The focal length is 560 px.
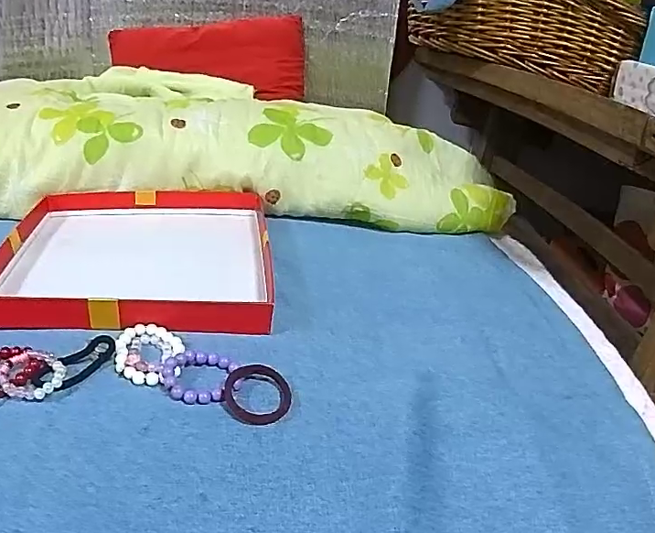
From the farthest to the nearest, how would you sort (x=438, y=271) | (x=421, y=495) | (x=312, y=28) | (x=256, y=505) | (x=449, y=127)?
(x=449, y=127), (x=312, y=28), (x=438, y=271), (x=421, y=495), (x=256, y=505)

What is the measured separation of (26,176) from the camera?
61.9cm

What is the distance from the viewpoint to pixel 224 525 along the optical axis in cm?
29.5

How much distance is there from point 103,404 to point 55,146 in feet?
1.34

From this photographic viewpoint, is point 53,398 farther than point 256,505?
Yes

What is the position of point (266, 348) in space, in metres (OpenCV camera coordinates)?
(-0.049, 0.066, 0.447)

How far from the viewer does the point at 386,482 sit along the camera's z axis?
1.122 feet

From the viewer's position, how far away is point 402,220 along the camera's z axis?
0.72m

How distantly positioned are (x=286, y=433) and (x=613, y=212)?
2.915 feet

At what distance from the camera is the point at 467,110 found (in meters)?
1.31

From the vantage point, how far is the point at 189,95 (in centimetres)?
96.4

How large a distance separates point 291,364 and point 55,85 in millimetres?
721

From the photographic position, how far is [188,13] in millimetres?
1152

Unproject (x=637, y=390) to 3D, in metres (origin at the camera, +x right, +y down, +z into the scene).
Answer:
(0.330, 0.109, 0.517)

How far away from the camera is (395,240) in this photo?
2.331 feet

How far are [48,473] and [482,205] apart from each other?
0.66m

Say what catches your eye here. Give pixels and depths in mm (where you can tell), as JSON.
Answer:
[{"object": "plum bangle", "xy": [259, 396]}, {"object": "red box", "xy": [126, 279], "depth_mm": 511}]

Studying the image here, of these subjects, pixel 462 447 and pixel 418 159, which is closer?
pixel 462 447
